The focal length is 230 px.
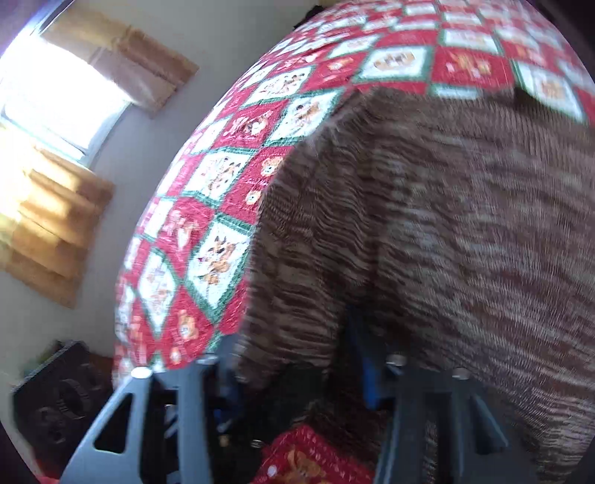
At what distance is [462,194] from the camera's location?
0.330 feet

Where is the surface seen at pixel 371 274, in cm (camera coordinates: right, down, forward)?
(3.8, 1.0, 11.7)

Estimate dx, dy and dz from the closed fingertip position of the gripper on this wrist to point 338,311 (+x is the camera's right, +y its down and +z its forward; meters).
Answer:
(0.019, -0.009, -0.018)

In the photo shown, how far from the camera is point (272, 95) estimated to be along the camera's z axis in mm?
308

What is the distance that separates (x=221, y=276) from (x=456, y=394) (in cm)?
19.9

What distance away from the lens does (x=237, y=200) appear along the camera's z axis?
0.782 ft

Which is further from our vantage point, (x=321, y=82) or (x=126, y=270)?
(x=126, y=270)

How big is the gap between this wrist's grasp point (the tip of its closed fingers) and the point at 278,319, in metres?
0.037

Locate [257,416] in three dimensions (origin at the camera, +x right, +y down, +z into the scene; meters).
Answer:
(-0.016, 0.060, 0.069)

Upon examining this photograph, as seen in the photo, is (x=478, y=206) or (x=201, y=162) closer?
(x=478, y=206)

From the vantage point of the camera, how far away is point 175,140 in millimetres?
1062

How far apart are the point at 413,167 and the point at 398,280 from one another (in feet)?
0.234

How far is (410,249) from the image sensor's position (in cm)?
11.1

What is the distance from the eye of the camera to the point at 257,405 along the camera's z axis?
0.235 feet

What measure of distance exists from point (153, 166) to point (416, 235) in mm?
1377

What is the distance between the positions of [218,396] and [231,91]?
2.131 feet

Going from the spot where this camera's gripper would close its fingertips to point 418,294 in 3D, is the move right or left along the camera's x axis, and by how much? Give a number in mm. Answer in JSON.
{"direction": "right", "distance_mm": 56}

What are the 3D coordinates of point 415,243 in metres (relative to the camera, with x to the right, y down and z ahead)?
(0.062, -0.007, 0.111)

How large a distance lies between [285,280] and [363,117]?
0.420 ft

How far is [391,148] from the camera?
13.0cm

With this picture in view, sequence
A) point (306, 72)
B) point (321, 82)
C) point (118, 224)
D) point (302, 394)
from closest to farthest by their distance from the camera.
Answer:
point (302, 394) < point (321, 82) < point (306, 72) < point (118, 224)

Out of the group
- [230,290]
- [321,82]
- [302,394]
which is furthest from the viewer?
[321,82]

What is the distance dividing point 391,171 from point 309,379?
12.2 cm

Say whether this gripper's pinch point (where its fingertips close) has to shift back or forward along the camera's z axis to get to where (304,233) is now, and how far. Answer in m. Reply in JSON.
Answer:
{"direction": "back", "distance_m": 0.021}

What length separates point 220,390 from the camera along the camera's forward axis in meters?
0.070

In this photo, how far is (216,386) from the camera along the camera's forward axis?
0.235ft

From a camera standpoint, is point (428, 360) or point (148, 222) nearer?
point (428, 360)
